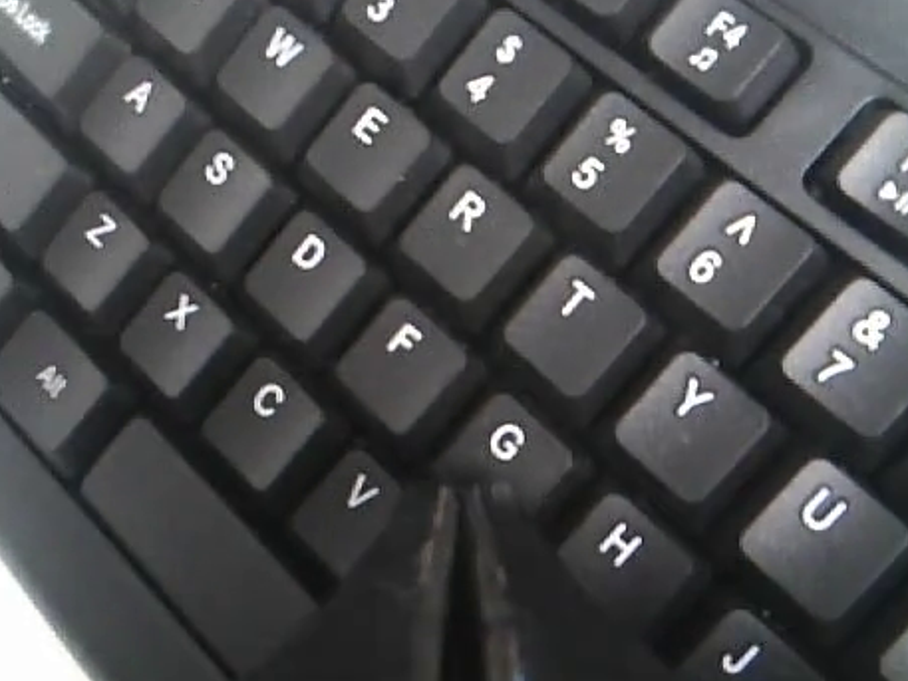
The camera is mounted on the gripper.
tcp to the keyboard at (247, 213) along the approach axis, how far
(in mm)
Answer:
37
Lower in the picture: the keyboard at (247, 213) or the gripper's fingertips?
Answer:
the gripper's fingertips
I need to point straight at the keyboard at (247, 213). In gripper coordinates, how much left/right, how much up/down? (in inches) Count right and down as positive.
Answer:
(-1.2, -1.6)
